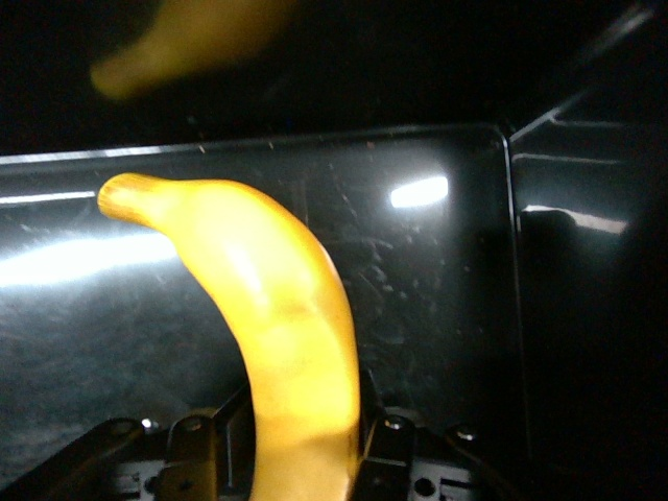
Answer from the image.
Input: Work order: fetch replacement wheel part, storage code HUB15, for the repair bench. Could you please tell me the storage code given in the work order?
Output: The storage code is HUB15.
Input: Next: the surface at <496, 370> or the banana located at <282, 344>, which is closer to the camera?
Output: Pretty sure it's the banana located at <282, 344>.
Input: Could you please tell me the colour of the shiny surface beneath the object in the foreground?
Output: The shiny surface is black.
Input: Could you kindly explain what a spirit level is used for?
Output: A spirit level is used to check whether a surface is perfectly horizontal or vertical.
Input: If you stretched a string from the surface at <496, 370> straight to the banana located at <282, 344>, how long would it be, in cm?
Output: Roughly 9.2 centimetres.
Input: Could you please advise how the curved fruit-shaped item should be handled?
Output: Please hold it gently around its middle, using only light pressure so that it isn't squashed or marked.
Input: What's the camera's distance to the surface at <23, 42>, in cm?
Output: It's 9.1 centimetres away.
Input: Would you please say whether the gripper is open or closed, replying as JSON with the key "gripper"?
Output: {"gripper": "open"}
